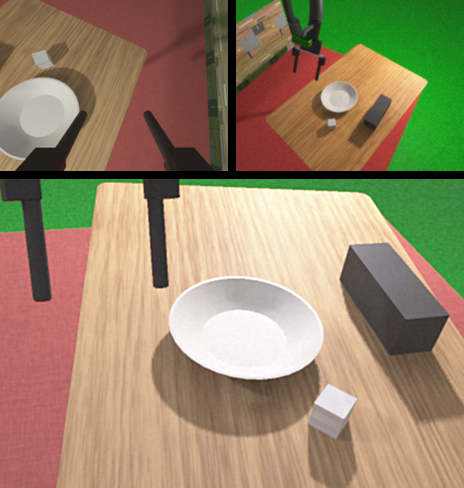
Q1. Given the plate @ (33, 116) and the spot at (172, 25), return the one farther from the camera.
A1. The spot at (172, 25)

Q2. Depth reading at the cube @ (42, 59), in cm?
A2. Roughly 24.2 cm

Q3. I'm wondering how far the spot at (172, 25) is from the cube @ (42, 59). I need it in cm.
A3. Roughly 39.9 cm

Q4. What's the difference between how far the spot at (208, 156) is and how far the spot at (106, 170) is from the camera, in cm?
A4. Roughly 3.5 cm

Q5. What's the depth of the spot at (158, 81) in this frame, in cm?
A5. Roughly 29.8 cm

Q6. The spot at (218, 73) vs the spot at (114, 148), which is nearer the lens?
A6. The spot at (114, 148)

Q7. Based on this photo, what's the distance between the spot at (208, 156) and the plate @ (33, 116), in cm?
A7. Roughly 41.1 cm

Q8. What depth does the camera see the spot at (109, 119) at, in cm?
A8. Roughly 25.5 cm

